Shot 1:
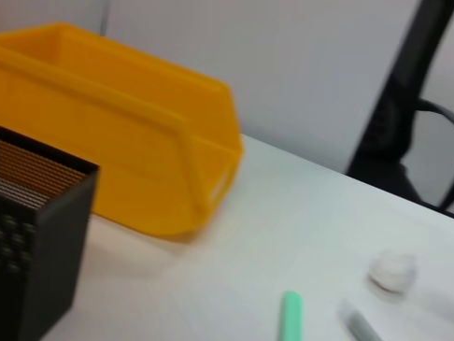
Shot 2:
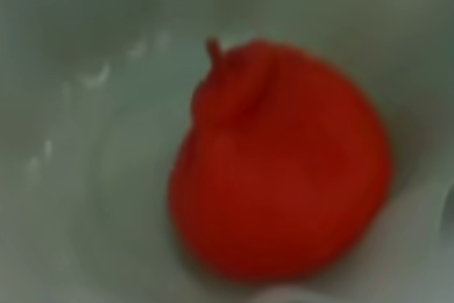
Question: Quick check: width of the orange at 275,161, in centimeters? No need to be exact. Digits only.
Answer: 8

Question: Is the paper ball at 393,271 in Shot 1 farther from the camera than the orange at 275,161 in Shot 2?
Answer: Yes.

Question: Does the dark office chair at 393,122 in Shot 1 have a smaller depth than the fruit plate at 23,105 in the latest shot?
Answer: No.

